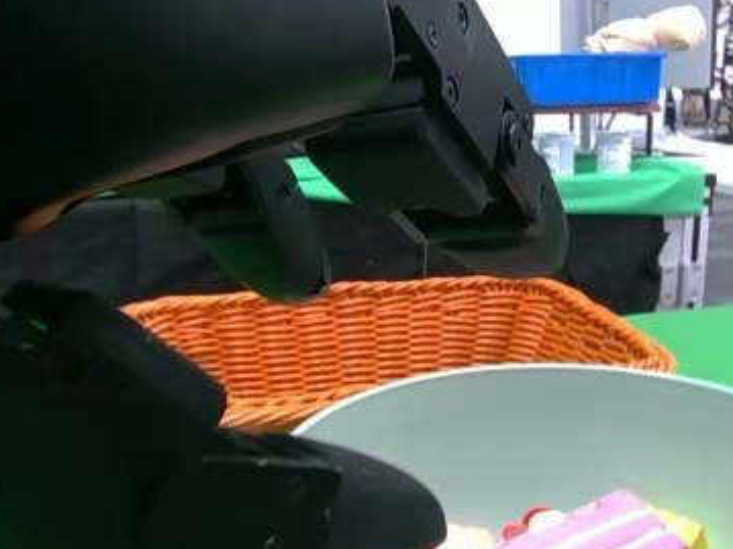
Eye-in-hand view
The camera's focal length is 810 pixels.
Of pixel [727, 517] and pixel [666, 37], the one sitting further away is pixel [666, 37].
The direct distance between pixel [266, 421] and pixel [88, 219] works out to sixty-nine centimetres.
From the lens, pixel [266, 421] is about thirty-four centimetres away.
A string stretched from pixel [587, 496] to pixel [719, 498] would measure six centimetres.
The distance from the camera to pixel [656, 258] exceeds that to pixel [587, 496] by seventy-nine centimetres.
